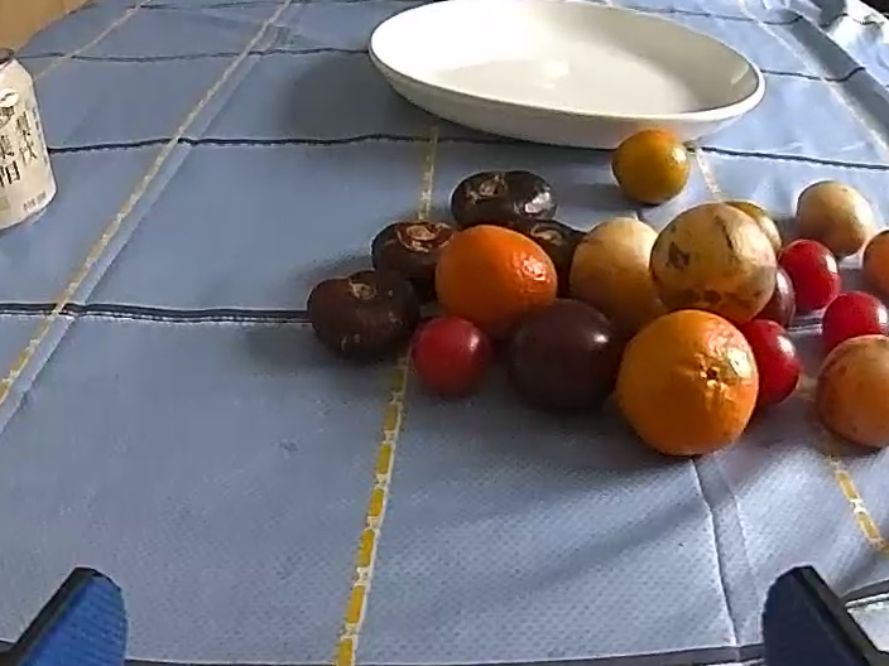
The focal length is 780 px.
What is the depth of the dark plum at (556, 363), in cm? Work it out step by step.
Physical size ≈ 3.9 cm
Edge pixels: (544, 411), (574, 300)
Size in the image = √((574 − 544)² + (411 − 300)²) = 115 px
Distance = focal length × physical size / size in the image = 780 × 3.9 / 115 = 26.5 cm
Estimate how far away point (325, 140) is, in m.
0.437
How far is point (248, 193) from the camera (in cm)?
38.9
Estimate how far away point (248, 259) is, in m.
0.343
